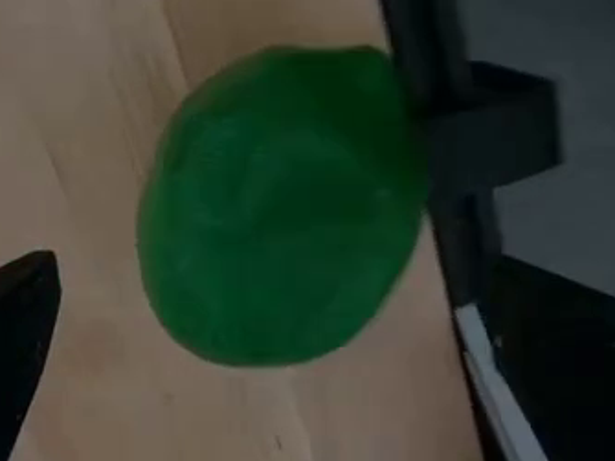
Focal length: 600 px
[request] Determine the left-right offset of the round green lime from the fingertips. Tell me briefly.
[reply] Close to 0.2cm to the right.
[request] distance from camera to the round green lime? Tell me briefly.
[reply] 12.4cm from the camera.
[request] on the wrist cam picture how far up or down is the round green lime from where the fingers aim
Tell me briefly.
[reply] Shift 1.2cm up to line up.
